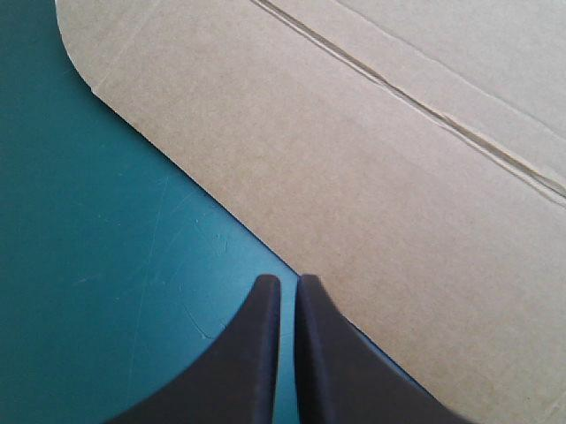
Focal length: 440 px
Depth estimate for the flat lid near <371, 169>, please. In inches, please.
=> 9.2in
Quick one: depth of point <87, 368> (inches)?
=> 8.3in
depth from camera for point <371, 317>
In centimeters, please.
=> 20.6cm
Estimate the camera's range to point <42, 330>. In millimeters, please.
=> 218mm
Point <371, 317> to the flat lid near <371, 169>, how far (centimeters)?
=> 7.6cm
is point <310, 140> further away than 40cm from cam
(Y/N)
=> N
